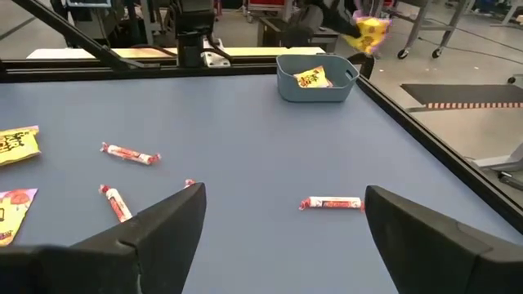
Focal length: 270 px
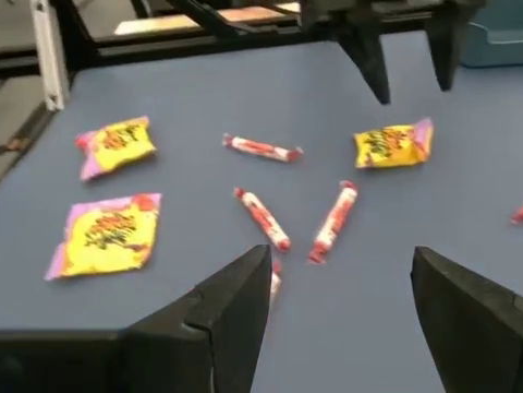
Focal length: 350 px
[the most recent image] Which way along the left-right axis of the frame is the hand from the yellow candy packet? left
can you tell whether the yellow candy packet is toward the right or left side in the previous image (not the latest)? right
